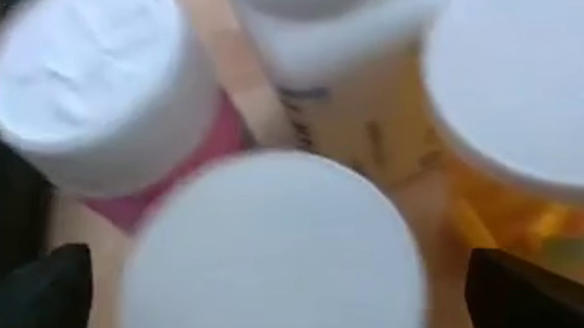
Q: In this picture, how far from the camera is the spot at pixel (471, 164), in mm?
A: 90 millimetres.
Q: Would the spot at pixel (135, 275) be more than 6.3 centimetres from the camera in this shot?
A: Yes.
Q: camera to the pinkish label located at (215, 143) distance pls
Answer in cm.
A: 10.9 centimetres.
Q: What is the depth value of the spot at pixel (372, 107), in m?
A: 0.121 metres.
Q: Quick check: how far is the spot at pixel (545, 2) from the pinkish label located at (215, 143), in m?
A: 0.057 metres.
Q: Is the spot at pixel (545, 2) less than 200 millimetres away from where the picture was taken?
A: Yes.
